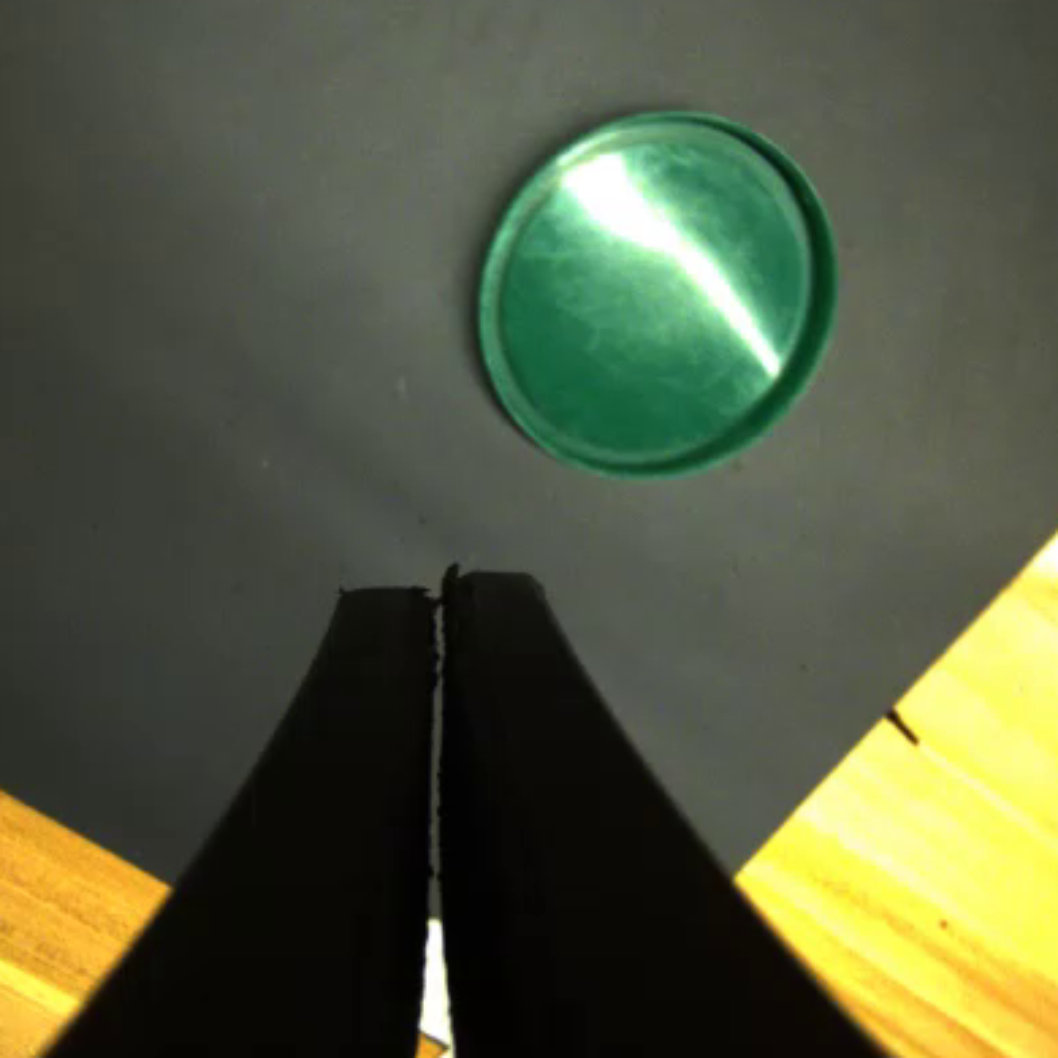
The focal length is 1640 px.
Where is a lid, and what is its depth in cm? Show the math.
Pixel: (657, 291)
Endpoints: (520, 431), (791, 160)
Size in pixels = √((791 - 520)² + (431 - 160)²) = 383 px
Physical size ≈ 7.6 cm
Distance = focal length · physical size / size in pixels = 1640 · 7.6 / 383 = 32.5 cm
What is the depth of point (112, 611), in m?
0.33
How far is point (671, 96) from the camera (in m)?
0.32
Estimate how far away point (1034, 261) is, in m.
0.34
